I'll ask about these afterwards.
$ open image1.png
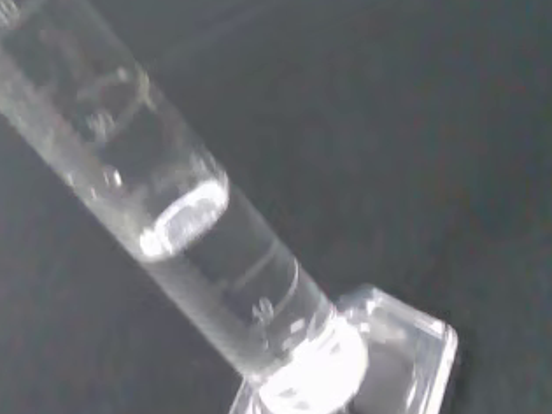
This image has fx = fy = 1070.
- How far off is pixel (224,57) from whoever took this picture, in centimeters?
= 43.0
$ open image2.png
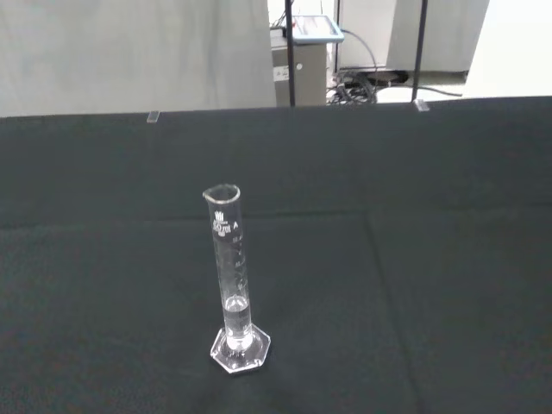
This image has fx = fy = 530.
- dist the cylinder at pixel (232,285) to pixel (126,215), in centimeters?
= 31.2
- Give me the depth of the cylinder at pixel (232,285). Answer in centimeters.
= 48.0
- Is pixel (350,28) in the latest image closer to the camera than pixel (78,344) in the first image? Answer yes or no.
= no
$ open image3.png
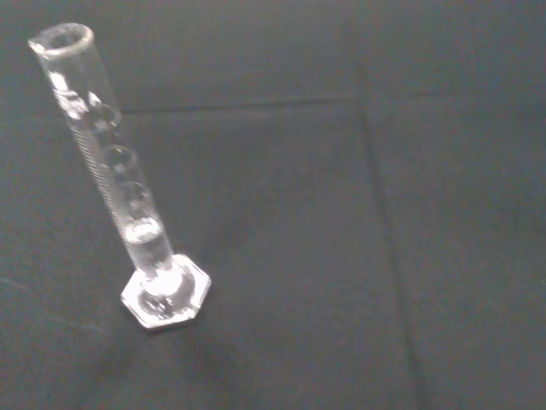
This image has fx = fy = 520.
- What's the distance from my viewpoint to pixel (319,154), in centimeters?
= 47.8
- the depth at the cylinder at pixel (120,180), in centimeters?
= 29.8
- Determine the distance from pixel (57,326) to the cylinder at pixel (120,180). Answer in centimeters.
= 13.8
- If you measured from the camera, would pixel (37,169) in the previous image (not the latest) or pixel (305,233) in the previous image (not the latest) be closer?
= pixel (305,233) in the previous image (not the latest)
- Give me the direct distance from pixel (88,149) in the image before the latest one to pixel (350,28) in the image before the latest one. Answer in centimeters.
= 195.3
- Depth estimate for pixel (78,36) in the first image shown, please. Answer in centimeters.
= 19.4
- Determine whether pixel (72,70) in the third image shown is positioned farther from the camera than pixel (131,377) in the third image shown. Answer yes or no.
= no
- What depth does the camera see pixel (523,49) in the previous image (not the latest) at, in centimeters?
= 135.8
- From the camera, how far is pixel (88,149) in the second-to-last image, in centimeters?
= 88.6
